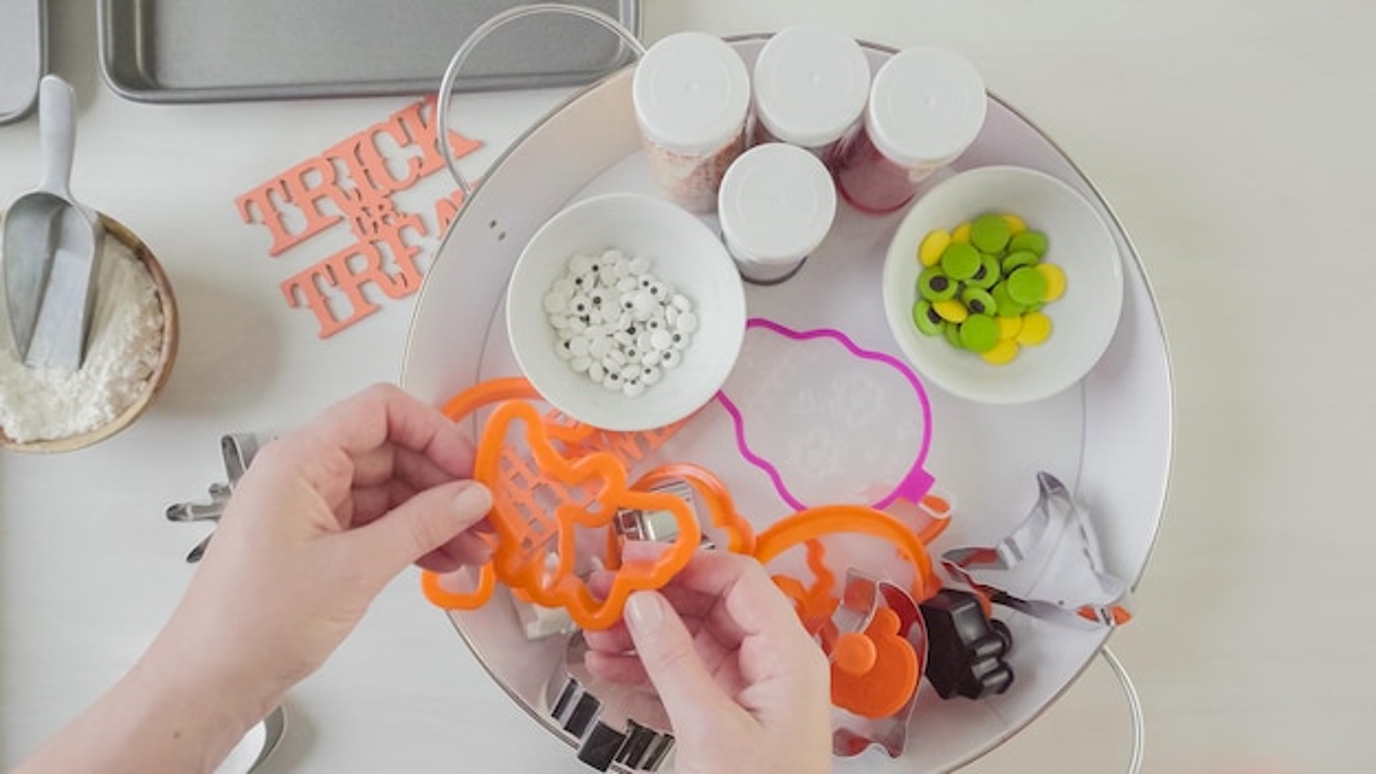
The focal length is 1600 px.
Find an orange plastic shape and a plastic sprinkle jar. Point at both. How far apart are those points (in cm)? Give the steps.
Orange plastic shape: pixel (873, 669), depth ≈ 64.2 cm
Plastic sprinkle jar: pixel (691, 115), depth ≈ 60.7 cm
Difference across the image ≈ 22.8 cm
Depth difference = 64.2 - 60.7 = 3.5 cm
Total distance = sqrt(difference across the image^2 + depth difference^2) = sqrt(22.8^2 + 3.5^2) = 23.1 cm
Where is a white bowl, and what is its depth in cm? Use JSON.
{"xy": [669, 264], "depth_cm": 66.8}
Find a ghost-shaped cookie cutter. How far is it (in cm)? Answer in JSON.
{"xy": [1047, 566], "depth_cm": 65.6}
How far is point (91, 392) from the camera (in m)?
0.66
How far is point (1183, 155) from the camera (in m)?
0.72
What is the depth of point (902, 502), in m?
0.68
